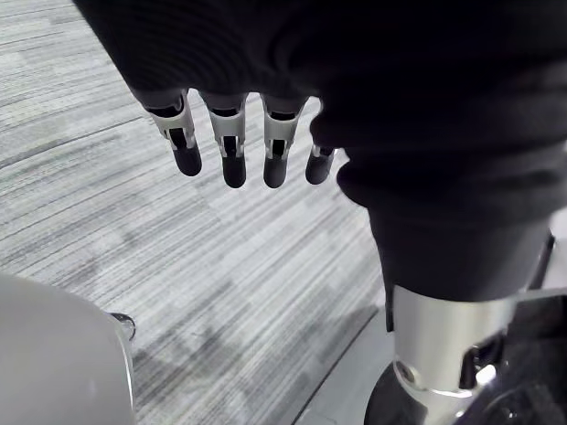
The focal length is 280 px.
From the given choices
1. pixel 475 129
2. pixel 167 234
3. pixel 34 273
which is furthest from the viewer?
pixel 167 234

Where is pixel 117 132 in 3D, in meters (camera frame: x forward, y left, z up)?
(0.635, 0.372, 0.179)

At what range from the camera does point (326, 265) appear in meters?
0.788

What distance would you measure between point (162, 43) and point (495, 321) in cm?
11.1

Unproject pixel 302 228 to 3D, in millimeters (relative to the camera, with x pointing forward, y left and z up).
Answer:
(789, -53, -46)

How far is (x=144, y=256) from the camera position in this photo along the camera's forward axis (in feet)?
1.889

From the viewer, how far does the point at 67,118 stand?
0.595 metres

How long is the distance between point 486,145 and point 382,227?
2.6 cm

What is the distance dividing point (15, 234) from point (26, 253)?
0.130ft

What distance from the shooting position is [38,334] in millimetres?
144

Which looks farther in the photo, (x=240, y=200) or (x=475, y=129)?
(x=240, y=200)

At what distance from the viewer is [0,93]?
0.552 meters

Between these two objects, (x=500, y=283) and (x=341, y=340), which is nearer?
(x=500, y=283)

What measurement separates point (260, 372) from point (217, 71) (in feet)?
2.180

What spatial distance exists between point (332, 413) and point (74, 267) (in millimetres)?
568

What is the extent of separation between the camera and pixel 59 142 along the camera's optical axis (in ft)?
1.884

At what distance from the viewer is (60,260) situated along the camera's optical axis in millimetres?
510

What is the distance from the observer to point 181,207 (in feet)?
2.124

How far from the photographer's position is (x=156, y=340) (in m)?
0.536

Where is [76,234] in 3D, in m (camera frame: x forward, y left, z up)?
(0.534, 0.393, -0.042)

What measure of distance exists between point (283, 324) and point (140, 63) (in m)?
0.676

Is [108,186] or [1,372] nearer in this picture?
[1,372]

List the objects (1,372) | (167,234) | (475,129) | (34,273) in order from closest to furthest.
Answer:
(475,129) → (1,372) → (34,273) → (167,234)
